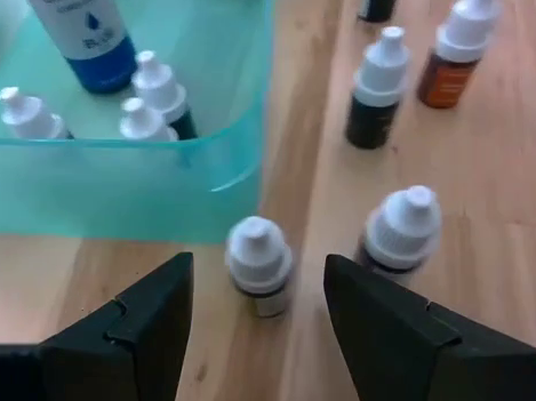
Q1. Which half of the photo would a careless crop have to discard to lose the blue-labelled bottle at (89,47), left or right? Return JSON.
A1. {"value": "left"}

Q2. Is the teal bin at (94,184) closer to the image's right edge than to its left edge? Return JSON.
A2. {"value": "no"}

